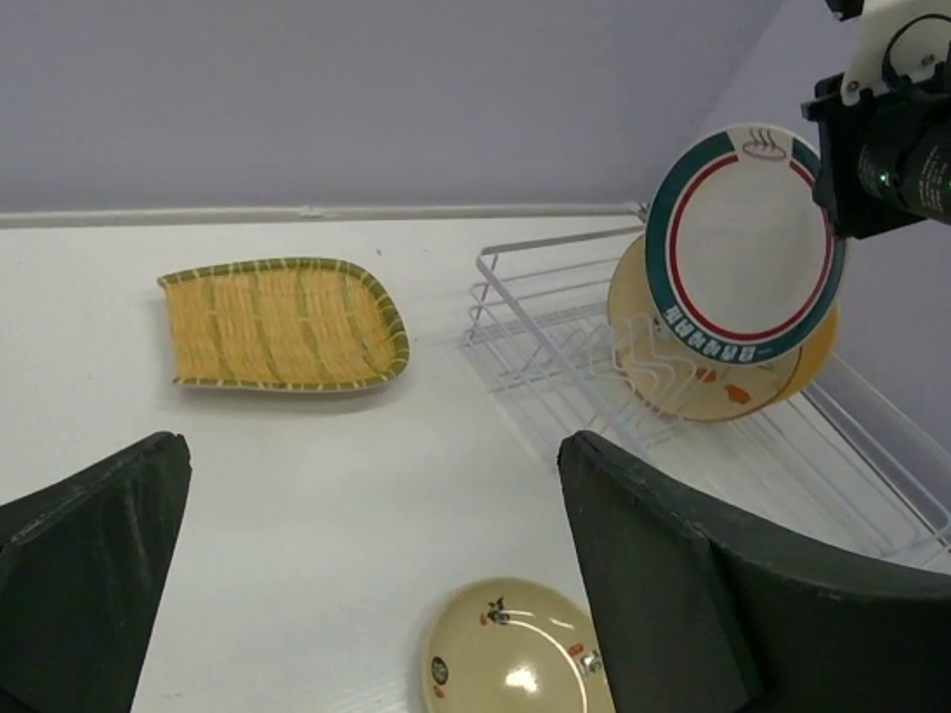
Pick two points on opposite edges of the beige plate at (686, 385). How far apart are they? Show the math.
Actual span ≈ 18.0 cm
Opposite edges: (609, 295), (764, 406)
Apparent span = √((764 − 609)² + (406 − 295)²) = 191 px
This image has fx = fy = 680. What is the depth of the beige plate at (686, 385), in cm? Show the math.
Depth = focal length × actual span / apparent span = 680 × 18.0 / 191 = 64.1 cm
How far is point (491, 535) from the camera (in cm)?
54.4
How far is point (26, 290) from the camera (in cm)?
58.4
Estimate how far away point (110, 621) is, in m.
0.111
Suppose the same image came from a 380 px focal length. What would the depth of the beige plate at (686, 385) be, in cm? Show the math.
Depth = focal length × actual span / apparent span = 380 × 18.0 / 191 = 35.8 cm
